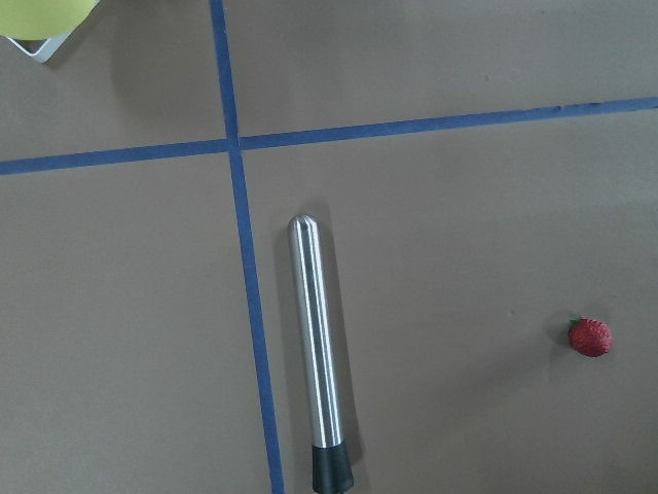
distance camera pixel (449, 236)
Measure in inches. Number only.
15.1
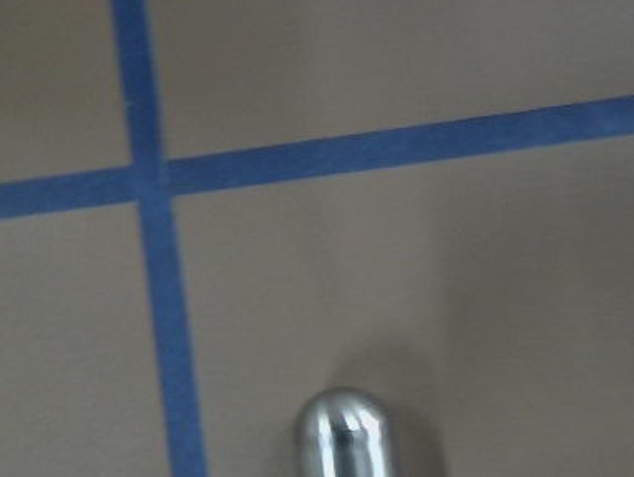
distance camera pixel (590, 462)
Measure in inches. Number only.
7.5
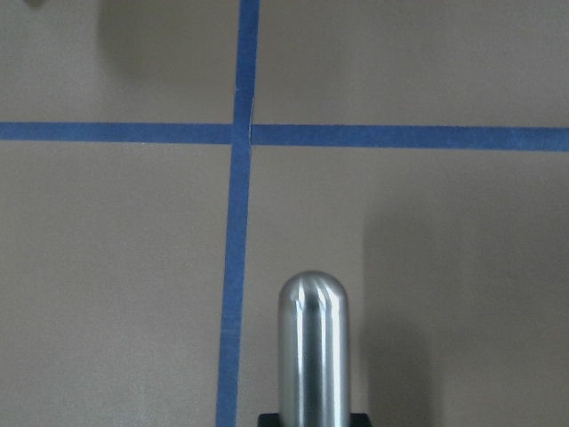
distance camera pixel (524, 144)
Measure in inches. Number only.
6.8
